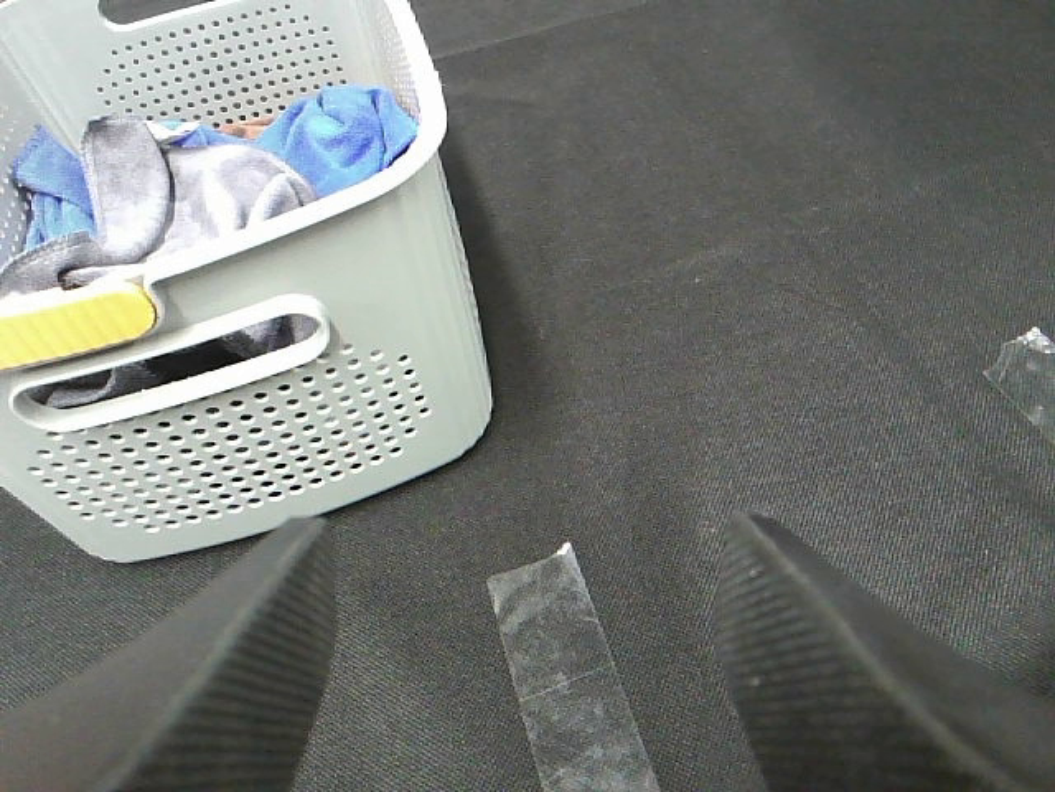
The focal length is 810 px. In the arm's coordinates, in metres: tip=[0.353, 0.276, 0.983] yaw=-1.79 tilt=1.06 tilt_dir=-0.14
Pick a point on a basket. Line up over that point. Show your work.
Basket: at (379, 330)
Going straight down, the gripper lands: below the picture
Gap right in the picture ≈ -0.078 m
Gap up in the picture ≈ 0.177 m
Picture right, in the arm's axes = (cos(yaw), sin(yaw)) = (cos(-1.79), sin(-1.79)) = (-0.217, -0.976)
Picture up, in the arm's axes = (-sin(yaw), cos(yaw)) = (0.976, -0.217)
Move = gap right × picture right + gap up × picture up = -0.078 × (-0.217, -0.976) + 0.177 × (0.976, -0.217) = (0.190, 0.038) m
Goal = tip + move = (0.353, 0.276) + (0.190, 0.038) = (0.543, 0.314) m
Length of the move = √(0.190² + 0.038²) = 0.194 m
Lined up already (within 0.02 m)? 0.194 ≥ 0.02, so no
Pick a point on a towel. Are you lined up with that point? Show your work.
Towel: at (195, 185)
Going straight down, the gripper lands: below the picture
Gap right in the picture ≈ -0.222 m
Gap up in the picture ≈ 0.346 m
Picture right, in the arm's axes = (cos(yaw), sin(yaw)) = (cos(-1.79), sin(-1.79)) = (-0.217, -0.976)
Picture up, in the arm's axes = (-sin(yaw), cos(yaw)) = (0.976, -0.217)
Move = gap right × picture right + gap up × picture up = -0.222 × (-0.217, -0.976) + 0.346 × (0.976, -0.217) = (0.386, 0.142) m
Goal = tip + move = (0.353, 0.276) + (0.386, 0.142) = (0.739, 0.418) m
Length of the move = √(0.386² + 0.142²) = 0.411 m
Lined up (within 0.02 m)? 0.411 ≥ 0.02, so no
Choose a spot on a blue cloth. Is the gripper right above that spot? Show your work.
Blue cloth: at (345, 129)
Going straight down, the gripper lands: below the picture
Gap right in the picture ≈ -0.132 m
Gap up in the picture ≈ 0.381 m
Picture right, in the arm's axes = (cos(yaw), sin(yaw)) = (cos(-1.79), sin(-1.79)) = (-0.217, -0.976)
Picture up, in the arm's axes = (-sin(yaw), cos(yaw)) = (0.976, -0.217)
Move = gap right × picture right + gap up × picture up = -0.132 × (-0.217, -0.976) + 0.381 × (0.976, -0.217) = (0.401, 0.046) m
Goal = tip + move = (0.353, 0.276) + (0.401, 0.046) = (0.754, 0.322) m
Length of the move = √(0.401² + 0.046²) = 0.404 m
Lined up (within 0.02 m)? 0.404 ≥ 0.02, so no
